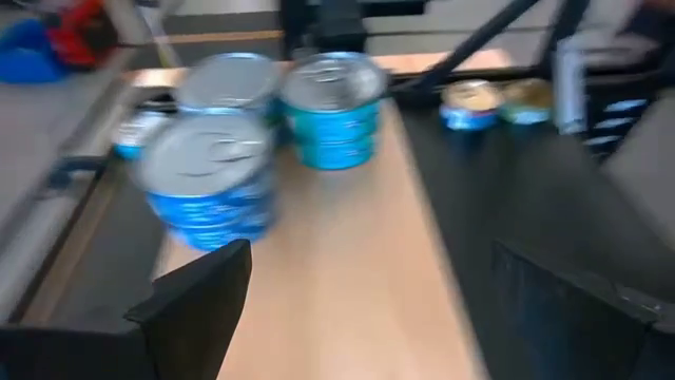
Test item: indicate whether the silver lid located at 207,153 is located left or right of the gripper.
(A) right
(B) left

(B)

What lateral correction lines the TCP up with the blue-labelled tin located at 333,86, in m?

Left 0.016 meters.

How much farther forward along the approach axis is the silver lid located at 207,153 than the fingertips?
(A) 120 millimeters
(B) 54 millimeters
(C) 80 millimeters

(A)

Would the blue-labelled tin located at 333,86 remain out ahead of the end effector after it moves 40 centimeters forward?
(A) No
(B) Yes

(A)

